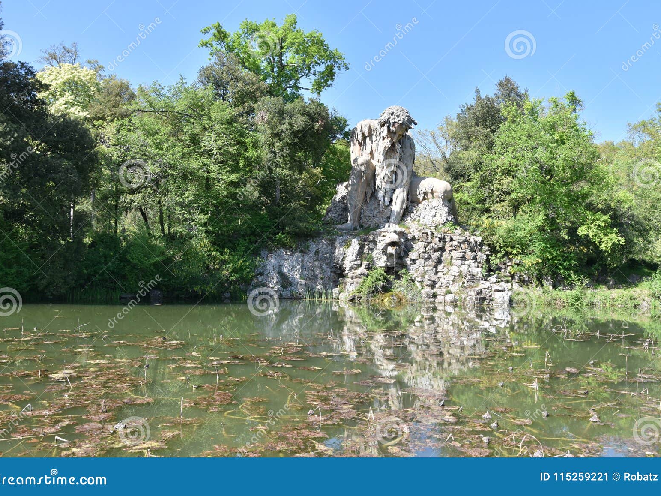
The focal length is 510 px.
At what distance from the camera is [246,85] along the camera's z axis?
2473 cm

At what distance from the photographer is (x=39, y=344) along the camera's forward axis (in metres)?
9.59

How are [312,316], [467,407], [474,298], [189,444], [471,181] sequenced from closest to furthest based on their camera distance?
[189,444]
[467,407]
[312,316]
[474,298]
[471,181]

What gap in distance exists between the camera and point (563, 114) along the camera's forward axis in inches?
876

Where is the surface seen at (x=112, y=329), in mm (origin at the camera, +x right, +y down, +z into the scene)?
(-5049, 1874, 11855)

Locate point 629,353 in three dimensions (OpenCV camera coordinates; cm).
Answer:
(592, 209, 1019)

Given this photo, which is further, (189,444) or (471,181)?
(471,181)

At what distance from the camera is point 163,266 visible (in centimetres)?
2032

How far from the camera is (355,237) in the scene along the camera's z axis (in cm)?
2137

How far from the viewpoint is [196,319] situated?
46.8 feet

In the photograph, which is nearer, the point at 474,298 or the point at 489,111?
the point at 474,298

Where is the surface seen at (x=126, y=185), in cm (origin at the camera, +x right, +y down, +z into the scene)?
(-835, -254, 2092)

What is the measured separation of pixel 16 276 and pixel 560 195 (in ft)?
69.6

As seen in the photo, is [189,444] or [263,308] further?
[263,308]

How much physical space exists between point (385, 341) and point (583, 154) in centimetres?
1536

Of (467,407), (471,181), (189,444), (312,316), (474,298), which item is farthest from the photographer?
(471,181)

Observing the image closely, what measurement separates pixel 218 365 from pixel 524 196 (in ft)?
68.5

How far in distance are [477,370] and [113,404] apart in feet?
18.3

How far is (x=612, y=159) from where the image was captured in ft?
124

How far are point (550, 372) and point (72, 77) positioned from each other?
87.5 ft

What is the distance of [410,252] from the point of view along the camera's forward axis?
69.7 ft

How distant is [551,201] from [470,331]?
39.0 ft

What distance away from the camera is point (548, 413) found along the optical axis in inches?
244
